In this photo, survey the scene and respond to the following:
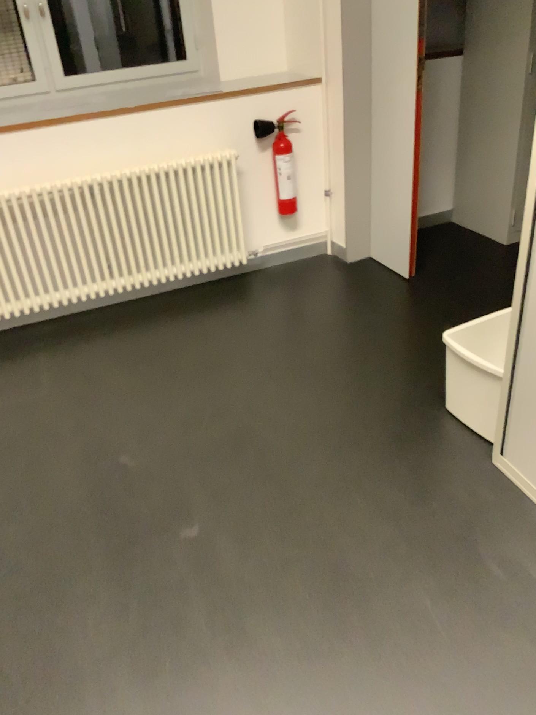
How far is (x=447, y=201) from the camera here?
3.88 metres

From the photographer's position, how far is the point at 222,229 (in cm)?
322

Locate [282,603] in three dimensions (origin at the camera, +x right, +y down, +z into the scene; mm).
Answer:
(37, 647, 1620)

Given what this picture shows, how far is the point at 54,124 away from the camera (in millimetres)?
2844

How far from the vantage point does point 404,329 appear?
2.78 m

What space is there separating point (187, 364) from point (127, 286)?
74 cm

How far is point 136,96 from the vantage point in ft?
11.7

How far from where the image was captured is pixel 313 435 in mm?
2211

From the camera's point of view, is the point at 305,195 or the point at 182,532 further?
the point at 305,195

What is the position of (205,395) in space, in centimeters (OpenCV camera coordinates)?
(-25, 15, 248)

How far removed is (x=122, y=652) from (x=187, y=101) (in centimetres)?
249

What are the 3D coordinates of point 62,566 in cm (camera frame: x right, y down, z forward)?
(-60, 61, 179)

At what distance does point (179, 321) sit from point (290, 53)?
5.59 ft

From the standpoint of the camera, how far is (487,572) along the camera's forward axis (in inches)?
64.9

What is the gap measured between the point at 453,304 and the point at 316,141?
120 centimetres

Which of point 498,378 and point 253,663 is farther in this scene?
point 498,378

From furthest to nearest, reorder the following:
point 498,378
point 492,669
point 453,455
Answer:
point 453,455 → point 498,378 → point 492,669

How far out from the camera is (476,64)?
3390mm

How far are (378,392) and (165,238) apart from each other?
4.70 feet

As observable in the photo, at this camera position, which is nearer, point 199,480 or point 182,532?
point 182,532

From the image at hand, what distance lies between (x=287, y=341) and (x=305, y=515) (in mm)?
1066

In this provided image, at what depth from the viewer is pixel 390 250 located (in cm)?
330

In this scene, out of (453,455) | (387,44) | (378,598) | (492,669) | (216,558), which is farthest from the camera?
(387,44)
